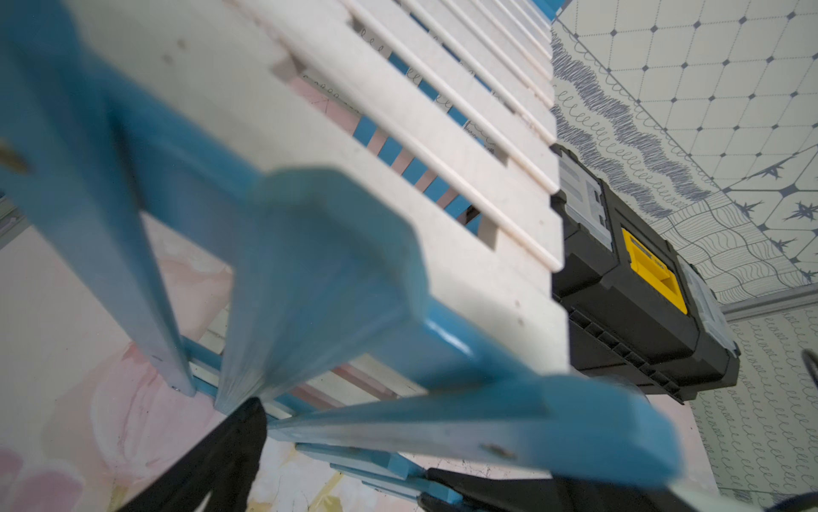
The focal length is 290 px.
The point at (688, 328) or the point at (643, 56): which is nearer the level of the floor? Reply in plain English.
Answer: It's the point at (688, 328).
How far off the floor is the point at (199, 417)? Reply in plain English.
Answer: Its height is 0.0 cm.
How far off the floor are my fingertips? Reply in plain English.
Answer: The tips are 22.4 cm up.
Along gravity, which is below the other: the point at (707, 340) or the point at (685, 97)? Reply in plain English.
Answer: The point at (707, 340) is lower.
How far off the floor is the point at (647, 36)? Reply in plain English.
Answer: Its height is 31.6 cm.
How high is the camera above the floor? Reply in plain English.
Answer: The camera is at 31.7 cm.
